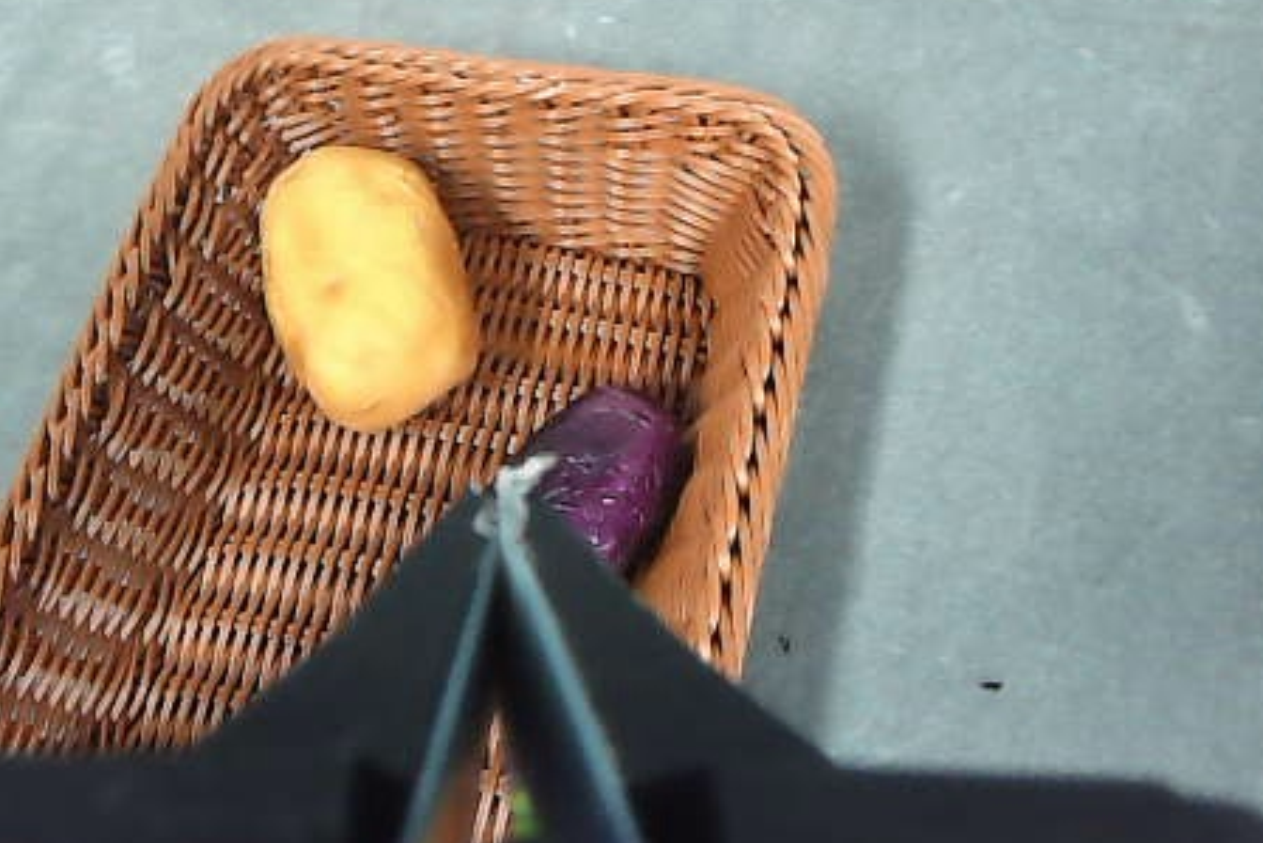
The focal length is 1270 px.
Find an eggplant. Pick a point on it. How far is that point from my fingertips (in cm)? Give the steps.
Where the fingertips would meet: pixel (514, 514), depth ≈ 13.4 cm
Eggplant: pixel (610, 469), depth ≈ 32.4 cm
Forward = object depth - fingertip depth = 32.4 - 13.4 = 19.0 cm
Right of the fingertips ≈ 2.4 cm
Down from the fingertips ≈ 2.5 cm
Distance = √(forward² + right² + down²) = √(19.0² + 2.4² + 2.5²) = 19.3 cm
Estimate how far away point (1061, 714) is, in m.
0.327
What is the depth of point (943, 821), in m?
0.055
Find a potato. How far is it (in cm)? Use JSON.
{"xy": [370, 283], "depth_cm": 33.9}
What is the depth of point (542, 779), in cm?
9.9
